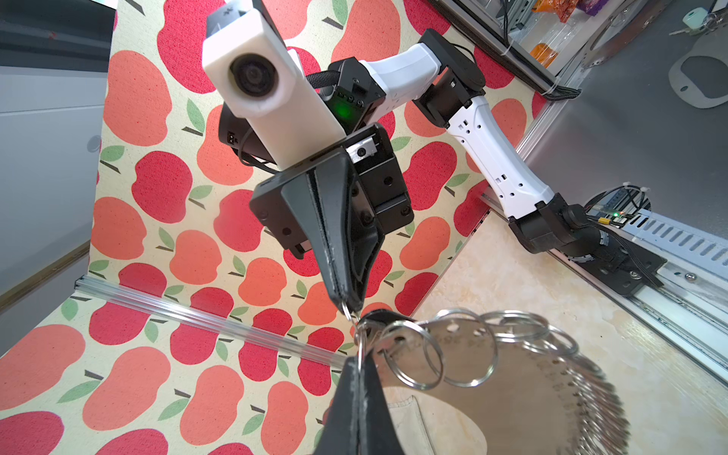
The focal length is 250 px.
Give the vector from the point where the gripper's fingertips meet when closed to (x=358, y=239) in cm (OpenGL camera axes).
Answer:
(0.1, 4.1, -7.3)

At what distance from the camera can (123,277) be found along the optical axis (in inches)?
29.89

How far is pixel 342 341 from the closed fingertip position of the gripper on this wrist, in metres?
0.93

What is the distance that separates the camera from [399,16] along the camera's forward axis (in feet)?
1.84

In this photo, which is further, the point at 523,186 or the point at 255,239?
the point at 255,239

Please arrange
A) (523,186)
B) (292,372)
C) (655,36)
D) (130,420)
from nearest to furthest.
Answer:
(523,186), (655,36), (130,420), (292,372)

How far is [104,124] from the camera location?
0.59 m

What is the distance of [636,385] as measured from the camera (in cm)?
33.9

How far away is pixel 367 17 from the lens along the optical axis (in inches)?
21.86

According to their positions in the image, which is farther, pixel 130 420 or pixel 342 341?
pixel 342 341

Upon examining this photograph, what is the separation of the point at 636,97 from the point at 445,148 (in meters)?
0.35

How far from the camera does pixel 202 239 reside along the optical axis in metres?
0.73

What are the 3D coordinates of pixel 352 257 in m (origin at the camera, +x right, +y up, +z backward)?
(-0.003, -0.016, -0.129)

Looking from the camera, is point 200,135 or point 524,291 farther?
point 200,135

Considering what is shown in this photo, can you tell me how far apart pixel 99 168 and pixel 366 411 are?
0.87 metres

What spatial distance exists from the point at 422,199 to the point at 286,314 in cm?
57.2

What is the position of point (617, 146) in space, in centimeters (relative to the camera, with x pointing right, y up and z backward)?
(47.8, 13.2, -46.8)

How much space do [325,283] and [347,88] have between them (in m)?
0.21

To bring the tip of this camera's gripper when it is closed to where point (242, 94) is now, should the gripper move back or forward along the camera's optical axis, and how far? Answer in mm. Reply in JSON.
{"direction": "forward", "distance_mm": 28}

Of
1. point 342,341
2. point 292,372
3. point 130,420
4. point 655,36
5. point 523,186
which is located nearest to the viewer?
point 523,186

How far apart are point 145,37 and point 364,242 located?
68.6cm

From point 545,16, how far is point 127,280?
53.46 inches

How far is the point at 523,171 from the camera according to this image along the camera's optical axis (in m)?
0.40

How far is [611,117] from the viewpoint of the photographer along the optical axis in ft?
1.64

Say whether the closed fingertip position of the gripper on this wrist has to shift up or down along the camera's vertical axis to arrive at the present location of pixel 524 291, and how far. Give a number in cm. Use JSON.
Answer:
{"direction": "down", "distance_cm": 8.1}

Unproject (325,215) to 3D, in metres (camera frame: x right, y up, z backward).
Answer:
(-0.018, 0.004, -0.137)

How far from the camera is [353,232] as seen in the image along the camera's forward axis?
164 mm
